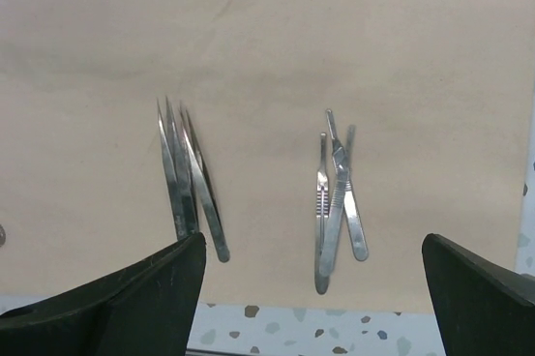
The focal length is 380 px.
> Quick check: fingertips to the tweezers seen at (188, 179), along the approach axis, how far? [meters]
0.13 meters.
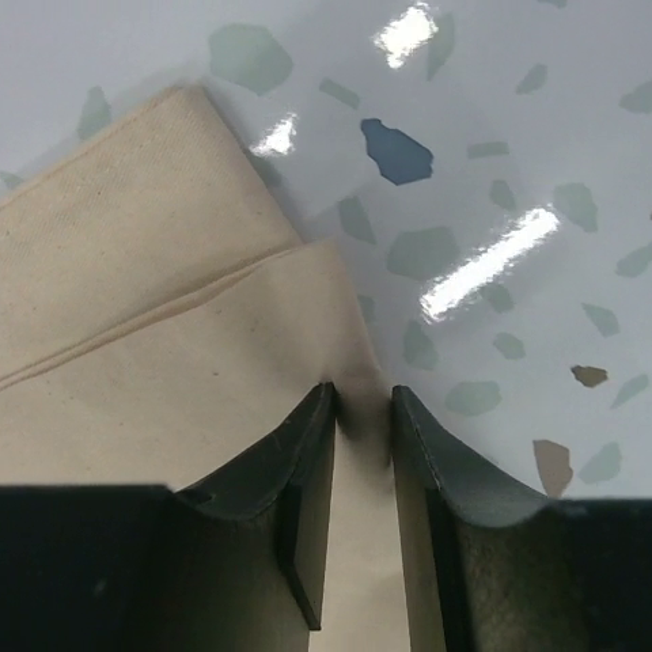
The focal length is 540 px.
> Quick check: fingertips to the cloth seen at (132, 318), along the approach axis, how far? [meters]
0.02 meters.
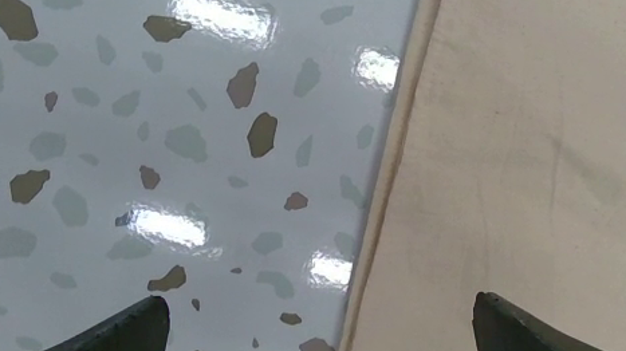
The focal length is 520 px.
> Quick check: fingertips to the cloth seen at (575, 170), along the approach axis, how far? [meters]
0.10 meters.
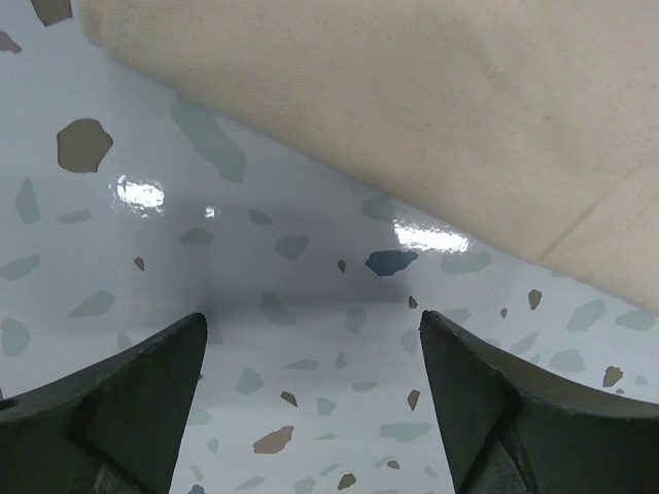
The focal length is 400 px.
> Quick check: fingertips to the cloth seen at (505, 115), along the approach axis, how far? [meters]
0.04 meters.
